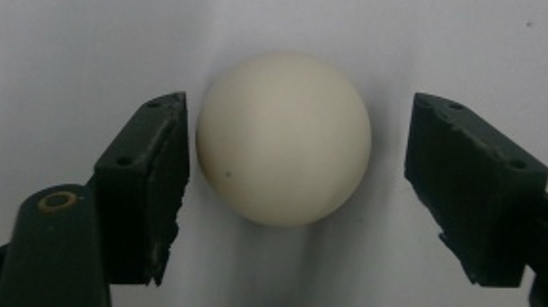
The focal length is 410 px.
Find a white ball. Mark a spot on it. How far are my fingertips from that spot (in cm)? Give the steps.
Where the fingertips would meet: pixel (298, 124), depth ≈ 11.4 cm
White ball: pixel (285, 137), depth ≈ 8.3 cm
Forward = object depth − fingertip depth = 8.3 − 11.4 = -3.1 cm
Right of the fingertips ≈ -0.5 cm
Down from the fingertips ≈ 0.1 cm
Total distance = √(forward² + right² + down²) = √((-3.1)² + (-0.5)² + 0.1²) = 3.1 cm
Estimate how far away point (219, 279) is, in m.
0.12
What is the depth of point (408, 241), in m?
0.12
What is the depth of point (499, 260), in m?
0.07
